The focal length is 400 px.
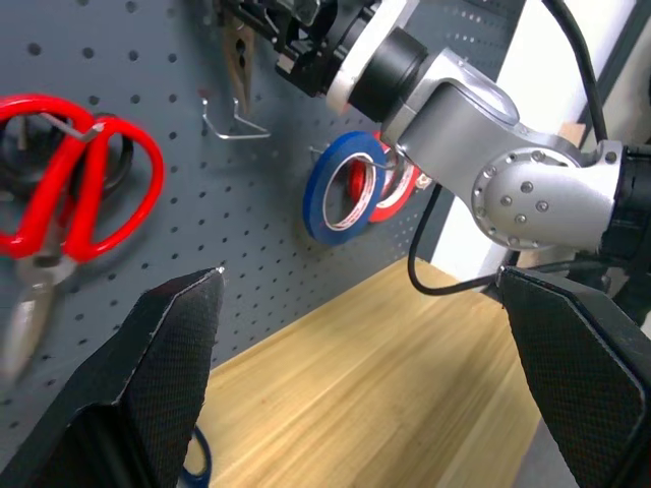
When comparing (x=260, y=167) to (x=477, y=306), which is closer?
(x=260, y=167)

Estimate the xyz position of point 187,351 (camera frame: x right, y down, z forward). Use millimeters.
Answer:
(-27, 21, 79)

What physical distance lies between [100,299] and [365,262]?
0.36 metres

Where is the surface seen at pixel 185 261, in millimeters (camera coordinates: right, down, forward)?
(-111, 13, 316)

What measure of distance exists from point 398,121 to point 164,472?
0.19 meters

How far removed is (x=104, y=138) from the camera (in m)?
0.19

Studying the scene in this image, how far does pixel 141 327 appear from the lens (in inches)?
2.70

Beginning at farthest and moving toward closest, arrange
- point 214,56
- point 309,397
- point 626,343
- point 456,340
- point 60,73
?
point 456,340 → point 309,397 → point 214,56 → point 60,73 → point 626,343

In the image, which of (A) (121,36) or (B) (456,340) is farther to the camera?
(B) (456,340)

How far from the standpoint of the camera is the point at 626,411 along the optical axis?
0.197ft

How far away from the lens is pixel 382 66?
0.20m

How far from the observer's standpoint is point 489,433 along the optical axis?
0.39m

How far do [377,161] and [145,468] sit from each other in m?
0.38

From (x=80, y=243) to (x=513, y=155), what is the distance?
22.7 cm

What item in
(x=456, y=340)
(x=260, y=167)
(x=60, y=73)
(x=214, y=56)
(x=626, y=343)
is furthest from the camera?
(x=456, y=340)

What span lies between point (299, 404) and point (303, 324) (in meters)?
0.11

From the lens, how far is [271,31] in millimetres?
210

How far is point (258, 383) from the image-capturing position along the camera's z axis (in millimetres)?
393

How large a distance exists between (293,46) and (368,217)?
0.27 meters

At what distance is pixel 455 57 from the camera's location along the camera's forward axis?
0.649ft

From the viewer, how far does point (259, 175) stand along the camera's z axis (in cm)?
33.2

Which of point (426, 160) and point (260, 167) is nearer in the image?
point (426, 160)

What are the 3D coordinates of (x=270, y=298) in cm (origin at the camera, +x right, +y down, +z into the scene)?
(-5.9, 5.6, 42.7)
